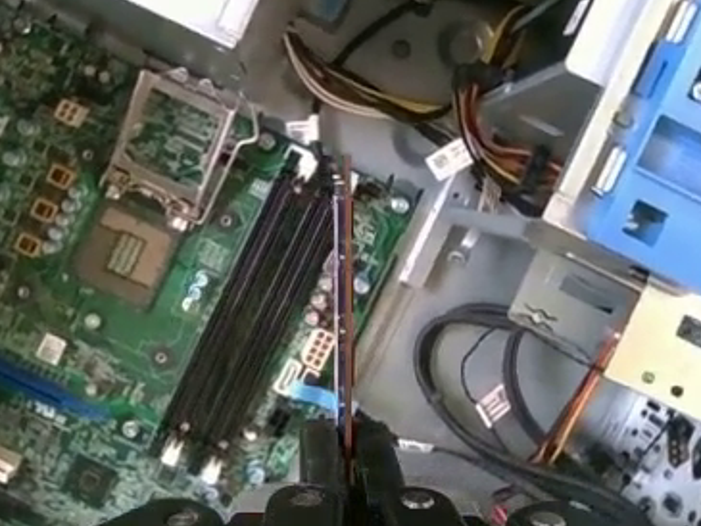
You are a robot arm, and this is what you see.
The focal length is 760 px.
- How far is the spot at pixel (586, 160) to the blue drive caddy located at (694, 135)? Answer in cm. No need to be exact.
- 3 centimeters
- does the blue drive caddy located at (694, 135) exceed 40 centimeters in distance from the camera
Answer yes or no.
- No
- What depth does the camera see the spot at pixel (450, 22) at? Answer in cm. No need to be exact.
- 38 centimeters
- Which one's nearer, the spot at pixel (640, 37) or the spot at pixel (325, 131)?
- The spot at pixel (640, 37)
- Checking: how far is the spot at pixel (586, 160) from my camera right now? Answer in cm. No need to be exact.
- 23 centimeters
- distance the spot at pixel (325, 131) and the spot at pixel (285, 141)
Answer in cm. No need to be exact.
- 2 centimeters
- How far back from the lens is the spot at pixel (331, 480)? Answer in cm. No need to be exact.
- 14 centimeters
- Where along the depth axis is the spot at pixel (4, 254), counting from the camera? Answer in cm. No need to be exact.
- 36 centimeters
